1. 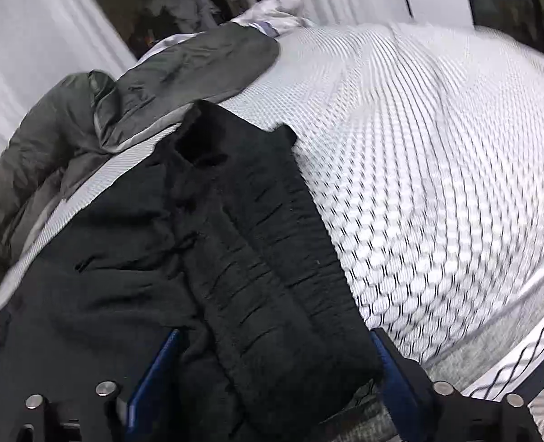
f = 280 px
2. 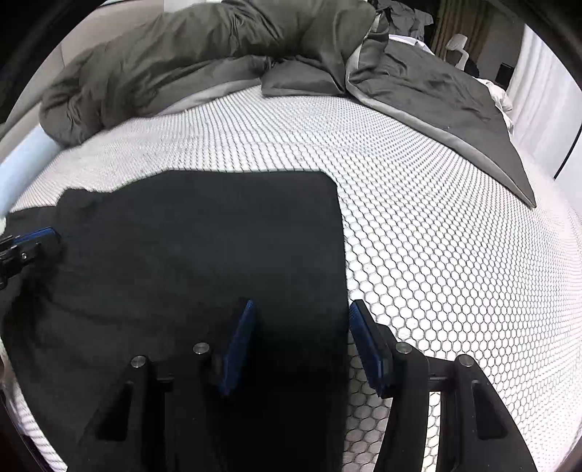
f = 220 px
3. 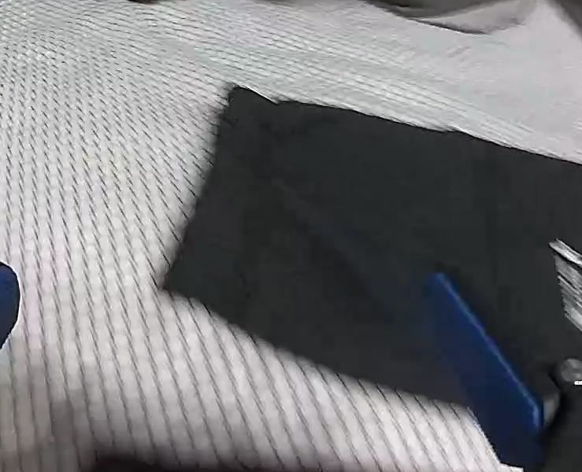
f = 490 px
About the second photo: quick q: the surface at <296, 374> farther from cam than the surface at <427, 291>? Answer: No
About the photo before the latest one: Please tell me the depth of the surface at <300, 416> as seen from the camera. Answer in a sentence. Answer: From the lens, the surface at <300, 416> is about 0.08 m away.
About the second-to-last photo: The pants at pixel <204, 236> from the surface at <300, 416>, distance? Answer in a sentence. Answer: The vector from the pants at pixel <204, 236> to the surface at <300, 416> has a length of 0.12 m.
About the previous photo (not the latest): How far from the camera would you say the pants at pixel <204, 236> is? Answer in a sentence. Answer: The pants at pixel <204, 236> sits 0.14 m from the camera.
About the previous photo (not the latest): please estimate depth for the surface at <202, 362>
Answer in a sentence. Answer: The range from the camera to the surface at <202, 362> is 0.06 m.
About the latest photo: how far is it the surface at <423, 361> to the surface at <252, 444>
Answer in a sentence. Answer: The straight-line distance between the surface at <423, 361> and the surface at <252, 444> is 0.10 m.
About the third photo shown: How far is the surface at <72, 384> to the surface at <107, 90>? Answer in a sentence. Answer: distance from the surface at <72, 384> to the surface at <107, 90> is roughly 0.22 m
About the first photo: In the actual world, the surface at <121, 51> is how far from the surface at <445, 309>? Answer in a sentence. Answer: The distance of the surface at <121, 51> from the surface at <445, 309> is about 1.98 m.
